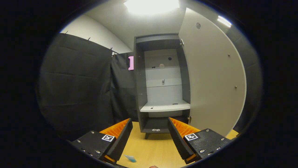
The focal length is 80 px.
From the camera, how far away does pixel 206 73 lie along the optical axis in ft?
0.79

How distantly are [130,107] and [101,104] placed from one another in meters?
0.40

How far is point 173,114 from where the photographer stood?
0.68m

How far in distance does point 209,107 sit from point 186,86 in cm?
36.7

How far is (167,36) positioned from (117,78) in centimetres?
90.6

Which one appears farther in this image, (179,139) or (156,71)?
(156,71)

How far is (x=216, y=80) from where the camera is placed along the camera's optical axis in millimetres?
184

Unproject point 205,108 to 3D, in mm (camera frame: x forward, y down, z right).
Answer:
(245, 104, 230)

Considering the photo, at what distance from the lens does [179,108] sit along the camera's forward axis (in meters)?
0.44

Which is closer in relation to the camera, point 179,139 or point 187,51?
point 179,139

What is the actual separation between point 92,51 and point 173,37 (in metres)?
1.05

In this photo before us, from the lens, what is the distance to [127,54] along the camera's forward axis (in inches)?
48.88

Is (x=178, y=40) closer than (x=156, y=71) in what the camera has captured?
Yes

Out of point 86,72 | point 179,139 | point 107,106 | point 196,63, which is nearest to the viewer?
point 179,139

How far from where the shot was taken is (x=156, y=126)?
51.0cm

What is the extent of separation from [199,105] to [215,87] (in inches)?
6.07

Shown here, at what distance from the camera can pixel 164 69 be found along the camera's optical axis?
73.9 cm

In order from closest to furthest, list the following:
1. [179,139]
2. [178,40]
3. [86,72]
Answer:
[179,139] < [178,40] < [86,72]

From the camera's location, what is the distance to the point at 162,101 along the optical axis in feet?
2.30

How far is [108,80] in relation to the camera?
1035 mm

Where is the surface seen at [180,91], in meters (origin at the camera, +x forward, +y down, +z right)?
(0.704, 0.053, 0.287)

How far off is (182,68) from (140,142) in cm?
78.1

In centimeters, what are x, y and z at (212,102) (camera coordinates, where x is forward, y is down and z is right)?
(20.5, 6.7, 22.5)
